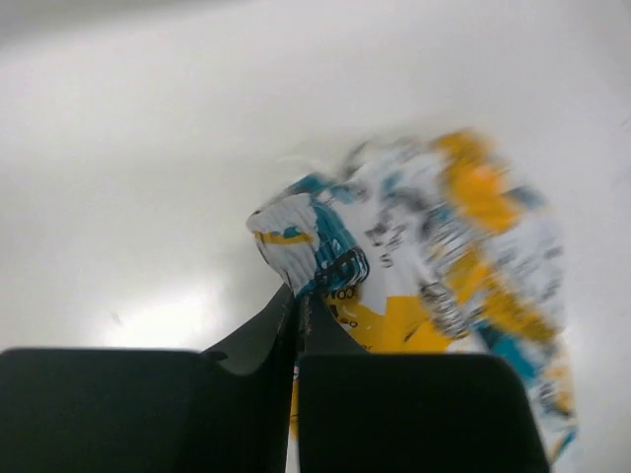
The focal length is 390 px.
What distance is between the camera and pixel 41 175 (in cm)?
37.2

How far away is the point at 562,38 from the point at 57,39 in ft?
1.972

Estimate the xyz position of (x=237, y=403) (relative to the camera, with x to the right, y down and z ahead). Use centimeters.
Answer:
(-1.0, 2.1, 4.8)

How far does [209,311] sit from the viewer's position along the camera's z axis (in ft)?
1.254

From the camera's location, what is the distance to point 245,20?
0.430 metres

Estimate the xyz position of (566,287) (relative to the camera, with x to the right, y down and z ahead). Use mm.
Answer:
(298, 56, 455)

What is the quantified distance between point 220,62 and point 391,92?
0.195 m

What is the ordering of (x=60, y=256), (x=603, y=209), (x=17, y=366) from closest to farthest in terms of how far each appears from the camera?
(x=17, y=366)
(x=60, y=256)
(x=603, y=209)

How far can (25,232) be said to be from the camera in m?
0.363

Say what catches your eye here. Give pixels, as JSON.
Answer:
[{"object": "shorts", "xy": [444, 256]}]

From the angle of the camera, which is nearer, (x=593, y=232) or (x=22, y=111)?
(x=22, y=111)

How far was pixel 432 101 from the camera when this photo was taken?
45.6cm

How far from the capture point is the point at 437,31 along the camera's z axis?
1.543 ft

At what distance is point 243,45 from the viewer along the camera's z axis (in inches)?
16.73

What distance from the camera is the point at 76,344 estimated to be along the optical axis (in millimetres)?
358

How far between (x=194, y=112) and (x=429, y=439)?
427 millimetres

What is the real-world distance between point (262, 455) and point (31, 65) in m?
0.472
